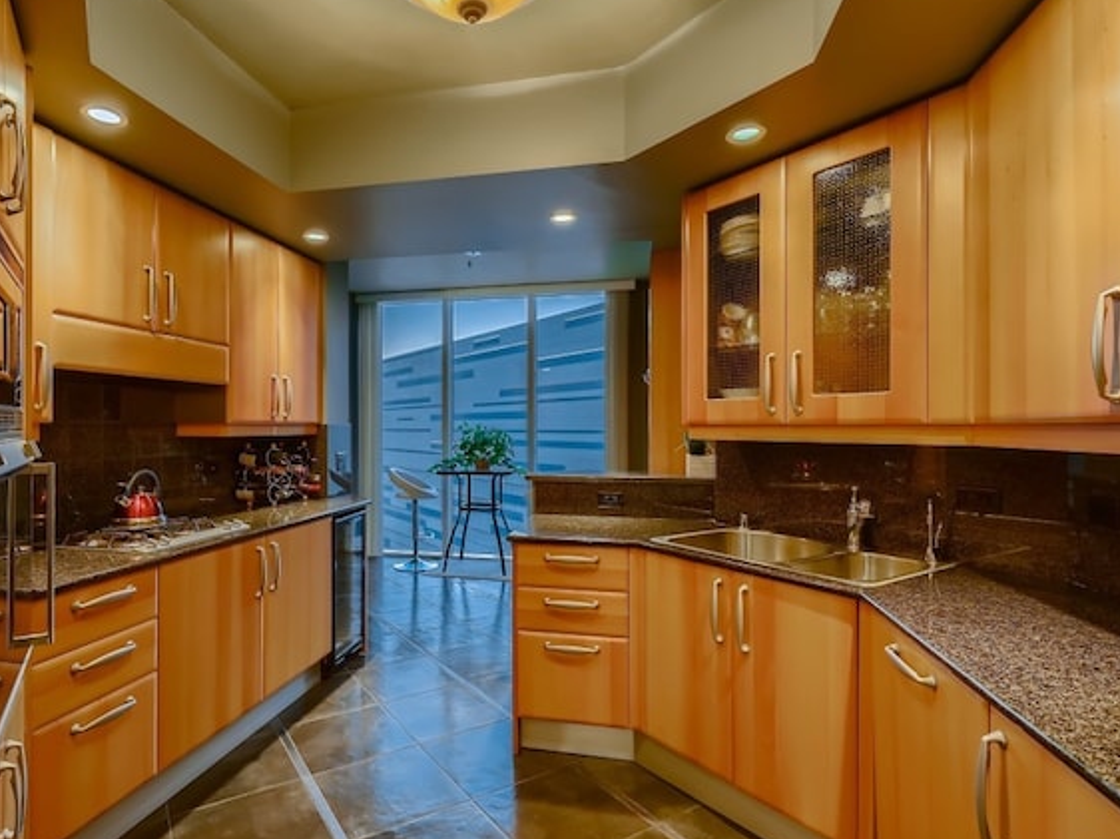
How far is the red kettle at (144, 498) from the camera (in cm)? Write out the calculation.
Opposite edges: (140, 468), (140, 527)
True size ≈ 24.2 cm
Size in pixels = 527 - 468 = 59 px
Focal length ≈ 640 px
Depth = focal length * true size / size in pixels = 640 * 24.2 / 59 = 262.5 cm
